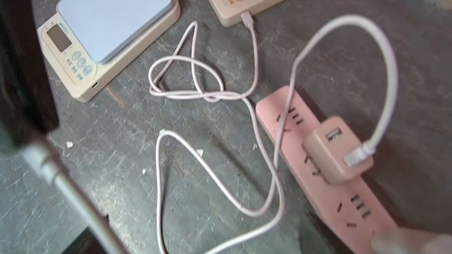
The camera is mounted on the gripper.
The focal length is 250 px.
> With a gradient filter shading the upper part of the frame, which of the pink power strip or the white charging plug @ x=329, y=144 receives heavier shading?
the white charging plug
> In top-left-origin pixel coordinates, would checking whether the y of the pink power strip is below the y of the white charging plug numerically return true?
no
